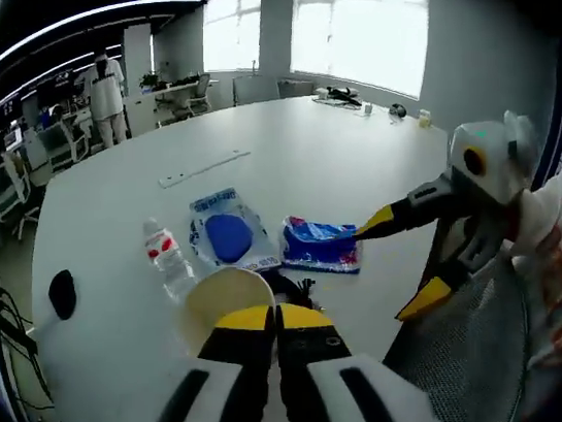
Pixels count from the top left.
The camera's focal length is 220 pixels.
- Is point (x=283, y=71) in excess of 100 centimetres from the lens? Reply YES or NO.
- YES
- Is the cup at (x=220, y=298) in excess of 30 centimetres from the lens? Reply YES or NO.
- NO
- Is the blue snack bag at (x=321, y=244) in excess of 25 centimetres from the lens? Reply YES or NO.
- YES
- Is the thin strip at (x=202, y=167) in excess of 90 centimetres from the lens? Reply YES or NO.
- NO
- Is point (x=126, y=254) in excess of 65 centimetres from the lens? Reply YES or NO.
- NO
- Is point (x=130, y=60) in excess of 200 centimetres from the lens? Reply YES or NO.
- YES
